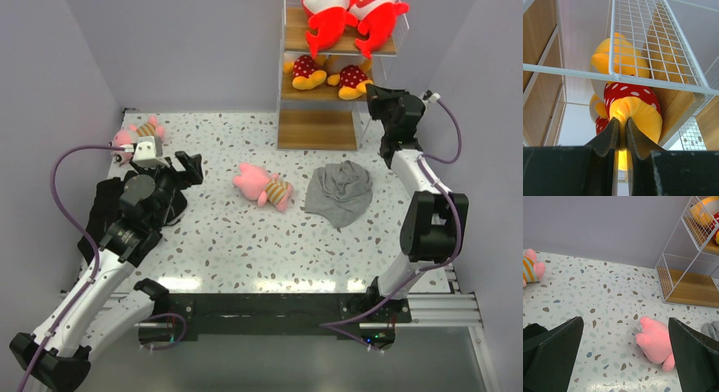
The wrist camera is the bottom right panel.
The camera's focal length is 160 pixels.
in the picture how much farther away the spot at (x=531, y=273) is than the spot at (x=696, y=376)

Behind the spot at (x=696, y=376), at a greater camera distance, sits the spot at (x=531, y=273), by 39.3 cm.

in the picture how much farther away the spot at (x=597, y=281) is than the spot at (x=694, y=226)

Behind the spot at (x=694, y=226), at a greater camera distance, sits the spot at (x=597, y=281), by 9.9 cm.

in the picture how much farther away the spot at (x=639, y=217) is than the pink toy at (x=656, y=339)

Behind the pink toy at (x=656, y=339), at a greater camera distance, sits the spot at (x=639, y=217), by 14.3 cm.

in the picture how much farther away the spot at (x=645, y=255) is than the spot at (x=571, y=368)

Behind the spot at (x=571, y=368), at a greater camera distance, sits the spot at (x=645, y=255), by 54.4 cm.

